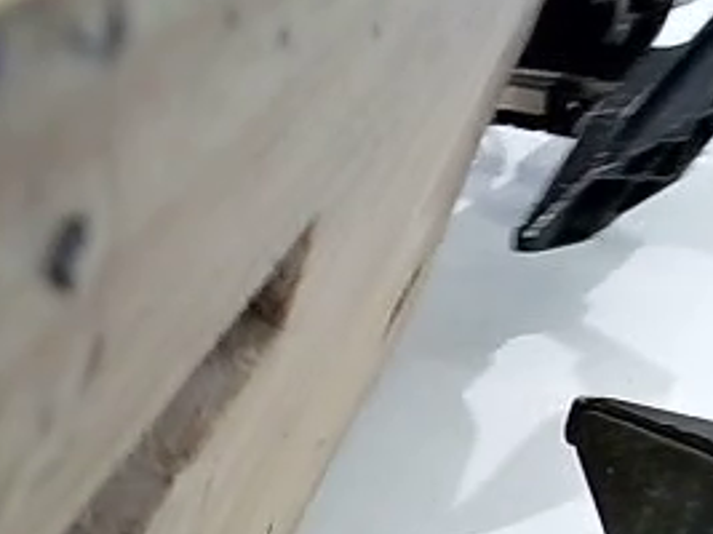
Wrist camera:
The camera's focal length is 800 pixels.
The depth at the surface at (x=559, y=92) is 250 millimeters.
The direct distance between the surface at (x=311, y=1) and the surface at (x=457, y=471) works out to 172 millimeters.
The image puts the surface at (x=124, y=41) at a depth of 39 millimeters.
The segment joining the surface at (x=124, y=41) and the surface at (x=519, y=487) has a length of 193 millimeters.
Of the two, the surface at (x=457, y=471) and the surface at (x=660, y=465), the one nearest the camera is the surface at (x=660, y=465).
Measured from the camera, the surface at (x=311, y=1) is 59 millimeters away.
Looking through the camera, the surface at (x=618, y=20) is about 240 millimeters away.
